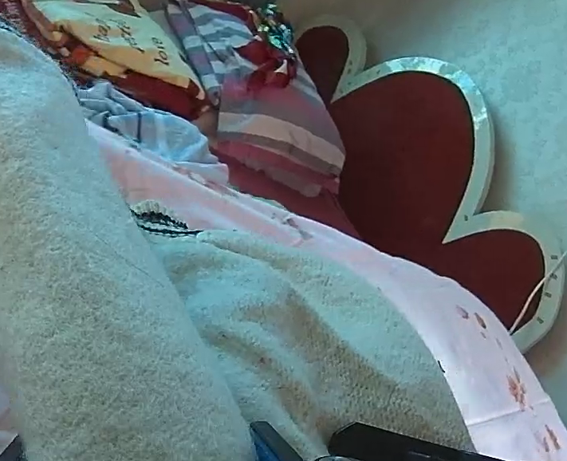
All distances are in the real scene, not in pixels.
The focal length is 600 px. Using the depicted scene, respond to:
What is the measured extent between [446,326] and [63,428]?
85.4 centimetres

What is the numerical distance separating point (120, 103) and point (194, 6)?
2.497ft

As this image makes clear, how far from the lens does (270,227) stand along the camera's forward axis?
25.09 inches

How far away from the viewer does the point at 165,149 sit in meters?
1.101

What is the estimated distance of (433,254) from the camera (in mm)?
1726

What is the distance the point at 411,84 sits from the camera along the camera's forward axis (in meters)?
1.895

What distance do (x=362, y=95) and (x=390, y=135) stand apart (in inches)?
7.70

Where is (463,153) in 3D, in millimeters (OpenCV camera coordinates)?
(547, -235, 1738)

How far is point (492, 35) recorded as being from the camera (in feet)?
6.056

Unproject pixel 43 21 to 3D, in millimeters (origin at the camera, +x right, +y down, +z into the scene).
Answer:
(-498, -468, 1175)

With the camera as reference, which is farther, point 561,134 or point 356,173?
point 356,173

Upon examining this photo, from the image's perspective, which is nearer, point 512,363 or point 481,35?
point 512,363

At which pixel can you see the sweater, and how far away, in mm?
(71,259), 143 mm

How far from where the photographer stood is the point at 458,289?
3.633 ft

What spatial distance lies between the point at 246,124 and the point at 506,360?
85.1cm

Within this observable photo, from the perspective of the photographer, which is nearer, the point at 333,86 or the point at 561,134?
the point at 561,134

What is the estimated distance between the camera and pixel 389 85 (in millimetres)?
1945

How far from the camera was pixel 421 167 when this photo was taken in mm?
1814
